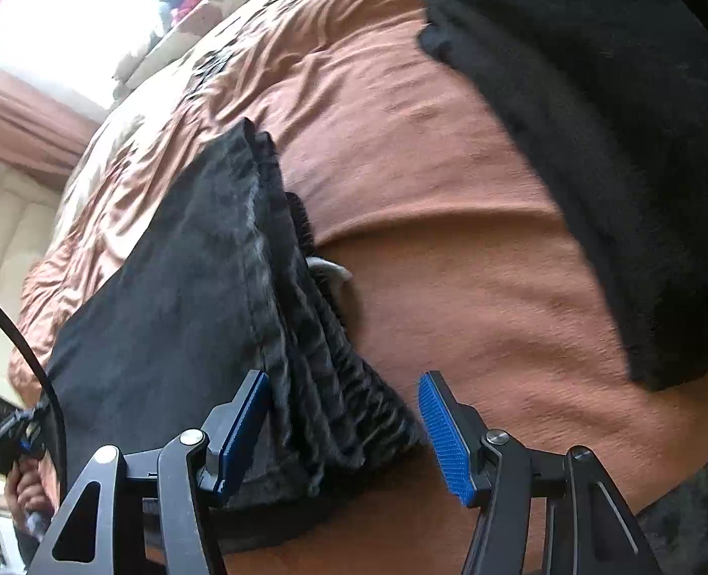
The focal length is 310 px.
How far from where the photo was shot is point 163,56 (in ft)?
3.244

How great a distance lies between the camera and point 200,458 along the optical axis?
6.3cm

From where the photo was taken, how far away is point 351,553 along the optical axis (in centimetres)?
15.3

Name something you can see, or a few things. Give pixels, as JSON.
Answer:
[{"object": "black cable", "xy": [4, 322]}, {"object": "gathered waistband", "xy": [327, 372]}]

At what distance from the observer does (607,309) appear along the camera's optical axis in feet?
0.469

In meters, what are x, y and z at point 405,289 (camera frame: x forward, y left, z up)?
(0.212, -0.034, -0.001)

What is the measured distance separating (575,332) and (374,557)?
186mm

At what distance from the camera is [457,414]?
81 mm

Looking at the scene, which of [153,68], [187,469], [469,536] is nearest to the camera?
[187,469]

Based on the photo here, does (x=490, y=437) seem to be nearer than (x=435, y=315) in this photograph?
Yes

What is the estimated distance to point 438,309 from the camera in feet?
0.644

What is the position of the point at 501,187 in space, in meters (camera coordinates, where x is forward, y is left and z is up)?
(0.198, -0.104, 0.071)

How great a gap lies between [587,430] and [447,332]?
0.109 metres

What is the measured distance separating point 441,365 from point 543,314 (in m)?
0.070

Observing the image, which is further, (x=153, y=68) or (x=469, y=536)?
(x=153, y=68)

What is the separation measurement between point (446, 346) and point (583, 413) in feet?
0.317

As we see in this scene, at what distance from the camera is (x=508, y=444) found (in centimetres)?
6.4

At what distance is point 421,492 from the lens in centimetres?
15.1
